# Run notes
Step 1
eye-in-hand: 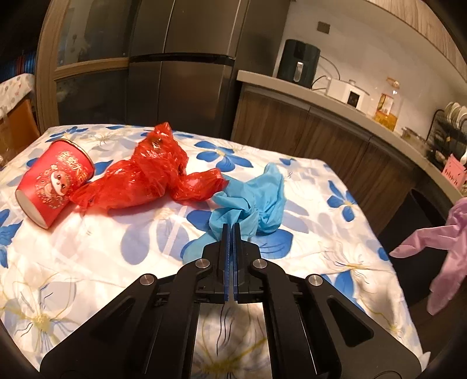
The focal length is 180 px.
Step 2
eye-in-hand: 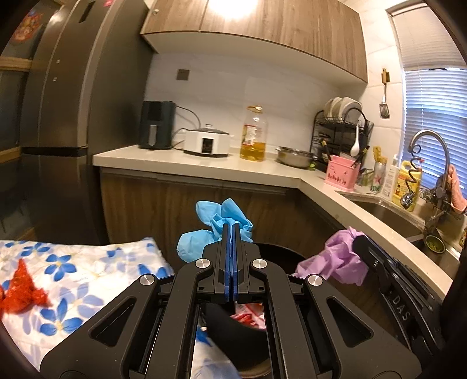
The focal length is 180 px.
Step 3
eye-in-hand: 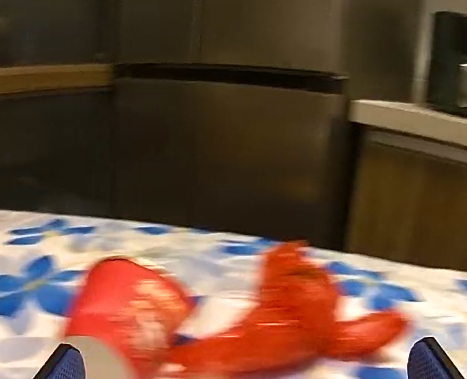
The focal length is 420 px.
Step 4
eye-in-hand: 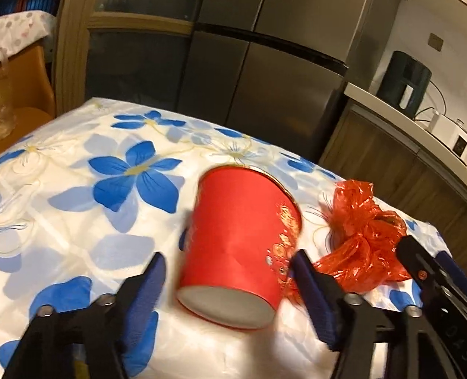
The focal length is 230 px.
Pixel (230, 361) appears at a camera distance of 9.7 cm.
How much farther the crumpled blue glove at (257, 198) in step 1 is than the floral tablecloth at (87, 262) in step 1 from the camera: 7.4 cm.
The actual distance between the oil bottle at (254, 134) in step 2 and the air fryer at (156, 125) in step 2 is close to 57.8 cm.
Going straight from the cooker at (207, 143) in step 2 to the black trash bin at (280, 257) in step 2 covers 71.5 cm.
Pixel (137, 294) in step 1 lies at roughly 5.5 cm from the camera.
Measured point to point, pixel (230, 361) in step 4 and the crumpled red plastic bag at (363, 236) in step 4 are 13.0 cm apart.
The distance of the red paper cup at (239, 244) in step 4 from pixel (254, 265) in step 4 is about 1.3 cm.
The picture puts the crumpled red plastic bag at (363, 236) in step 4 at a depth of 15.4 cm.
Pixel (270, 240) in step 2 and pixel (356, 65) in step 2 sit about 131.8 cm from each other.
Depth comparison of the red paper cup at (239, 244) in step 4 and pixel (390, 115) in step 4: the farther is pixel (390, 115) in step 4.
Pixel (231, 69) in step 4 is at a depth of 81.4 cm.
